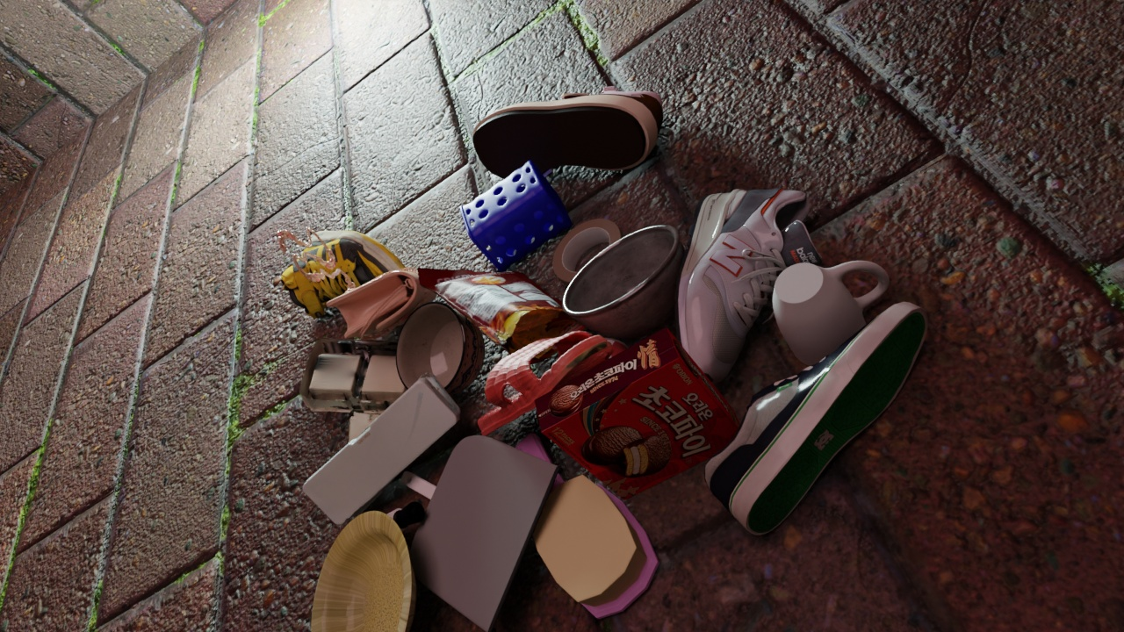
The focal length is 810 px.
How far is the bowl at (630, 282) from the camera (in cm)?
86.0
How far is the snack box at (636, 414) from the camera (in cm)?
72.4
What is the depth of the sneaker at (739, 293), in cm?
79.3
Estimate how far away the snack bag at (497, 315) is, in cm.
94.0
